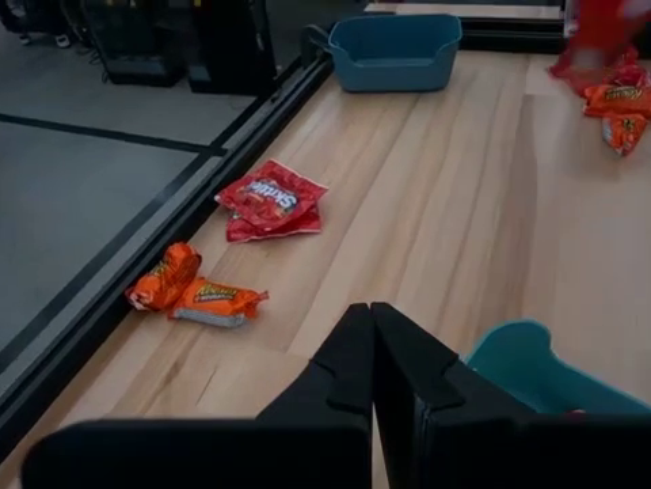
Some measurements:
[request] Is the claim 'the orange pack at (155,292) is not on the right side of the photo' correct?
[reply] yes
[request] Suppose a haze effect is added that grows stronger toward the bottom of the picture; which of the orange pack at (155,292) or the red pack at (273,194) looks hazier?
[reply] the orange pack
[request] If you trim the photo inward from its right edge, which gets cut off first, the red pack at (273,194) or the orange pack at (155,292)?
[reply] the red pack
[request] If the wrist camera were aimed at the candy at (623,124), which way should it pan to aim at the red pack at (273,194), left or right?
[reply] left
